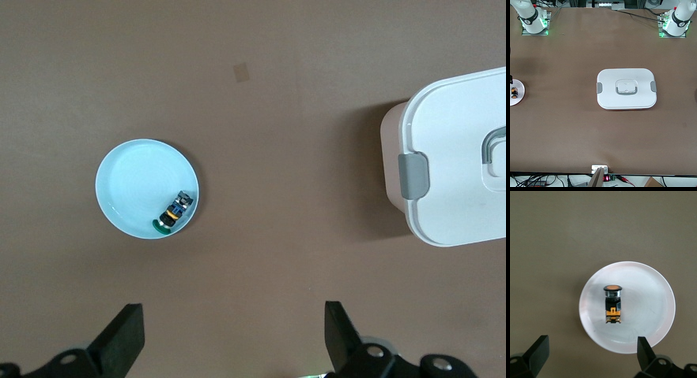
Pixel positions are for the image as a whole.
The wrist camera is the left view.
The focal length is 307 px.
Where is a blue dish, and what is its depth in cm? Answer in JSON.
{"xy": [127, 174], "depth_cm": 55.9}
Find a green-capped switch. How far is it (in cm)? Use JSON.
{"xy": [172, 216], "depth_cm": 54.2}
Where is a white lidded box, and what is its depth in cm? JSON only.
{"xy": [450, 157], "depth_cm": 41.2}
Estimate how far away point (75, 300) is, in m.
0.61
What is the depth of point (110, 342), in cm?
11.5
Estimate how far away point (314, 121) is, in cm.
55.0
